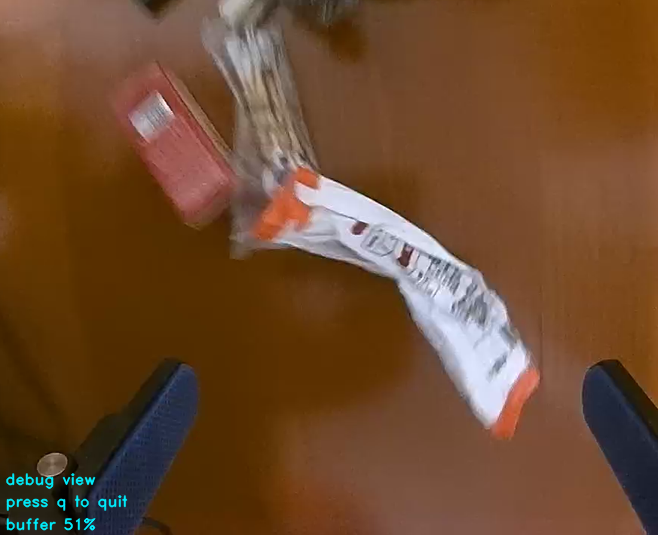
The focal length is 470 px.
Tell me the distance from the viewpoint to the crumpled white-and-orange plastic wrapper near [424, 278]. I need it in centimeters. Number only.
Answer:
20.3
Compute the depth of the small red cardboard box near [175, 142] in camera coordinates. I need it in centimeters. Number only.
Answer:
20.8
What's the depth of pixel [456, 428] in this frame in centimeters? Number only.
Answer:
24.3
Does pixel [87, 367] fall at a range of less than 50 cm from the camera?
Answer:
yes
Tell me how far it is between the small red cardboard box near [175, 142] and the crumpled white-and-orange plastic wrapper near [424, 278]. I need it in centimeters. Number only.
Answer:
13.2
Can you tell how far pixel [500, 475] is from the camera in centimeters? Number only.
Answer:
24.4
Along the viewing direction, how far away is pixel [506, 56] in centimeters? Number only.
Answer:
21.2
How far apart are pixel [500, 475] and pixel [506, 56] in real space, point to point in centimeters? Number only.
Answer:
23.7
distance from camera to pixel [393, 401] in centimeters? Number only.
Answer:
24.5
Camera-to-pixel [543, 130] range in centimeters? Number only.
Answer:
21.6
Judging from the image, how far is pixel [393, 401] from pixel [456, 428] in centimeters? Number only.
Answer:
3.9
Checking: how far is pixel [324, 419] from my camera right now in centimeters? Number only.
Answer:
25.2
